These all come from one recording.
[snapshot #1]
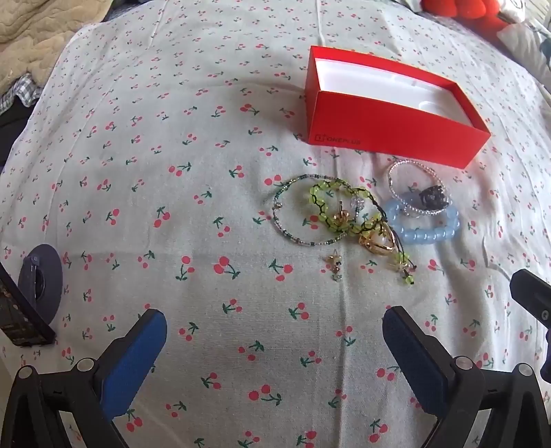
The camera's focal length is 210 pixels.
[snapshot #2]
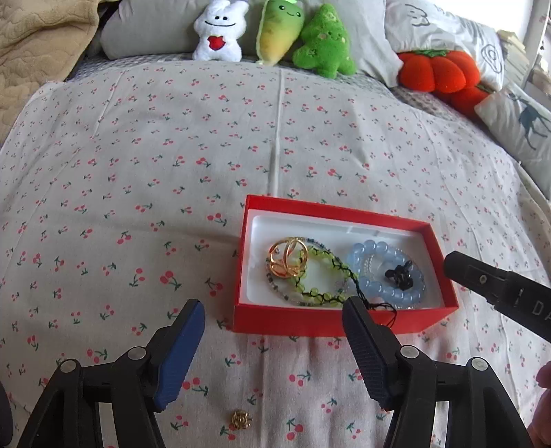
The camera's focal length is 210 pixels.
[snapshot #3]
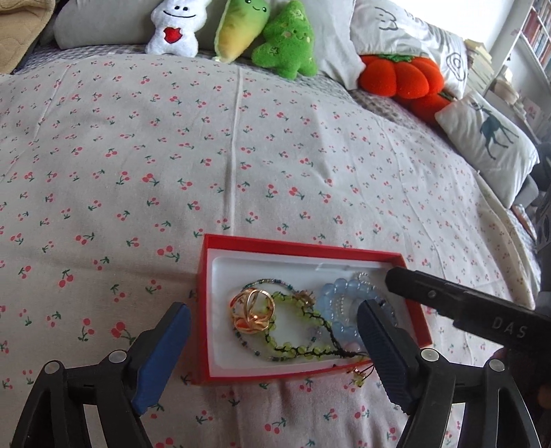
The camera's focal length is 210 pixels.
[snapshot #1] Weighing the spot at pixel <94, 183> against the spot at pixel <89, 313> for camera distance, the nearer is the spot at pixel <89, 313>.
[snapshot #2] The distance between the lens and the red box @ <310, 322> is 6.4 inches.
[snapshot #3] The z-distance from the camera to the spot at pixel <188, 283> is 7.5 inches.
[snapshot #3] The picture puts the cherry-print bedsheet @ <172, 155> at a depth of 10.2 inches.
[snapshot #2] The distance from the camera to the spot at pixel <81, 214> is 8.4 inches.
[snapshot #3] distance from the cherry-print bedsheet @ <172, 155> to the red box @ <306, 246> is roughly 7.3 inches
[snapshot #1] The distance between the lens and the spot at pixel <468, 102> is 7.4 inches.
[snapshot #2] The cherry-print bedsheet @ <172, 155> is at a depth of 11.2 inches.
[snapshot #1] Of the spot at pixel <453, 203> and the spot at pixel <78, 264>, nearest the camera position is the spot at pixel <78, 264>.
